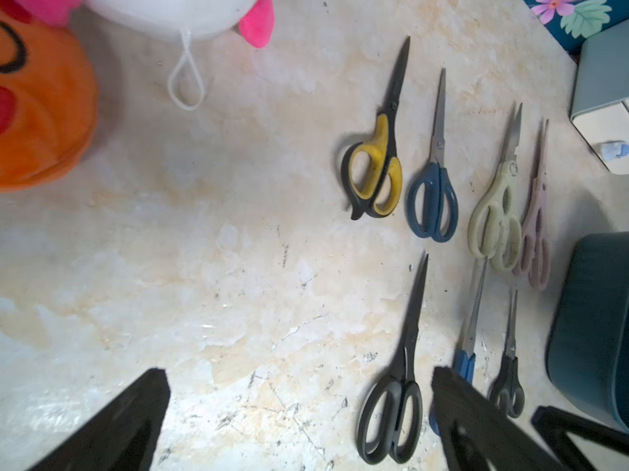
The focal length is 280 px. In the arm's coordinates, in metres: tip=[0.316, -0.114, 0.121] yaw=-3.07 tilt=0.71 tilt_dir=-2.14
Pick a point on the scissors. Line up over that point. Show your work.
Scissors: pixel (435, 177)
Going straight down, the gripper lands at: (232, 315)
Gap right in the image: about 0.187 m
Gap up in the image: about 0.107 m
Image right, in the arm's axes = (cos(yaw), sin(yaw)) = (cos(-3.07), sin(-3.07)) = (-0.997, -0.072)
Image up, in the arm's axes = (-sin(yaw), cos(yaw)) = (0.072, -0.997)
Move = gap right * image right + gap up * image up = 0.187 * (-0.997, -0.072) + 0.107 * (0.072, -0.997) = (-0.179, -0.120) m
New position = tip + move = (0.316, -0.114) + (-0.179, -0.120) = (0.137, -0.234) m
Length of the move = sqrt((-0.179)^2 + (-0.120)^2) = 0.216 m
Lined up to begin with (within 0.02 m)? 0.216 >= 0.02, so no
